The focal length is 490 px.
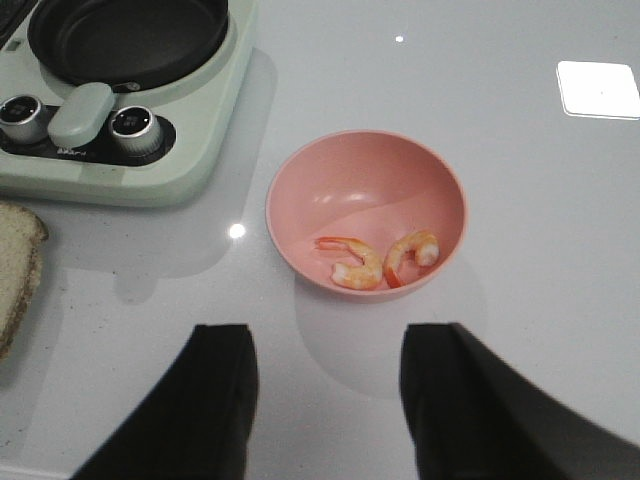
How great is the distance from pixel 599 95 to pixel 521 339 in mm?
260

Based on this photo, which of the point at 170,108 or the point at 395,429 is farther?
the point at 170,108

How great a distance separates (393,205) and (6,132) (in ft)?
0.936

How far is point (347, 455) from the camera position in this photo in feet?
0.970

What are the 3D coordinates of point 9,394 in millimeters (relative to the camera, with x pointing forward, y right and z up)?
(323, -206, -108)

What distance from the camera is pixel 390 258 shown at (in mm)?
351

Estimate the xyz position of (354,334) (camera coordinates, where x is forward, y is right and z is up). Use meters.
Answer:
(0.336, 0.021, -0.072)

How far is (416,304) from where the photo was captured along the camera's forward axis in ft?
1.135

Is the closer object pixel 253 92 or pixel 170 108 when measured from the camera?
pixel 170 108

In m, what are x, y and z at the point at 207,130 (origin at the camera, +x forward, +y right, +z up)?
(0.364, -0.086, 0.074)

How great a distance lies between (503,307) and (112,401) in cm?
26.9

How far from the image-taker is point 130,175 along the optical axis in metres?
0.345

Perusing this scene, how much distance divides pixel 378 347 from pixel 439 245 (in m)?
0.081

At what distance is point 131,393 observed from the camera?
32.1 cm

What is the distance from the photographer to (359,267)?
1.140 ft

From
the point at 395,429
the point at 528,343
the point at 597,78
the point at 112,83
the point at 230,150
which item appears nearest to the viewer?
the point at 395,429

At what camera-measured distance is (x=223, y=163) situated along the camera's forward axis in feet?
1.386

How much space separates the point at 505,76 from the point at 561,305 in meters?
0.235

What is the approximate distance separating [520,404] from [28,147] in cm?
38.2

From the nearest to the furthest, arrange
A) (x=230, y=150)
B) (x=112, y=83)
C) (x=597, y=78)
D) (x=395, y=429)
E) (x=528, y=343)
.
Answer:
(x=395, y=429)
(x=528, y=343)
(x=112, y=83)
(x=230, y=150)
(x=597, y=78)

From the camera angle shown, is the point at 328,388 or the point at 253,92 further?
the point at 253,92

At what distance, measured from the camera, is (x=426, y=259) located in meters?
0.332

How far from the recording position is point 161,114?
0.374 metres
